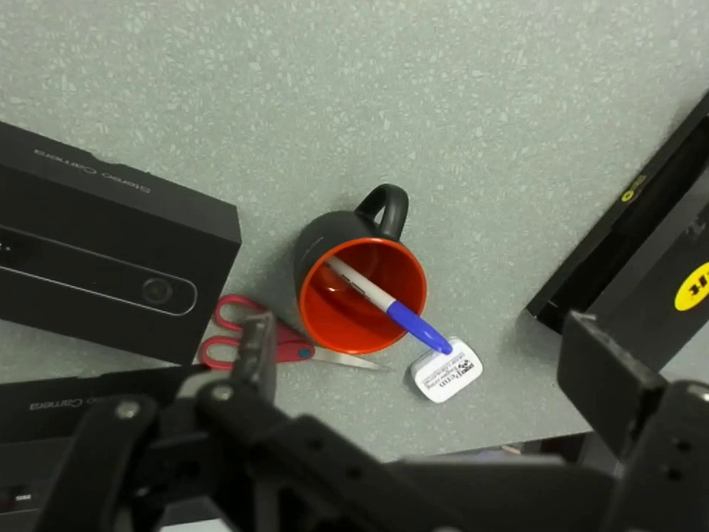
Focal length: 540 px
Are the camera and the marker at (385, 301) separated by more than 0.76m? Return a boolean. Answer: False
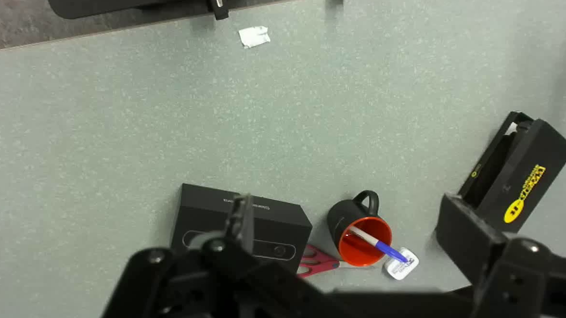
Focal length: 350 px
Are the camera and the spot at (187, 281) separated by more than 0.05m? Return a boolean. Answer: True
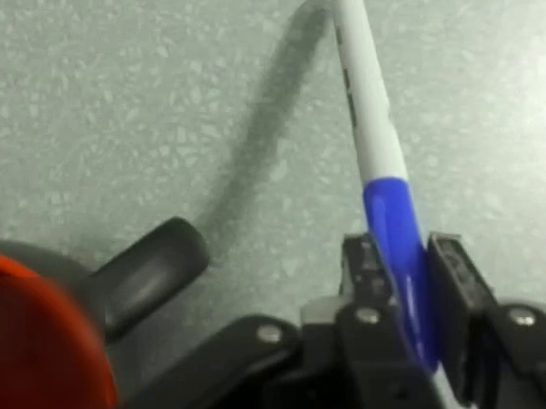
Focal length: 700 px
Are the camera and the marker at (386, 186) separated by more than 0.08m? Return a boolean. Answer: True
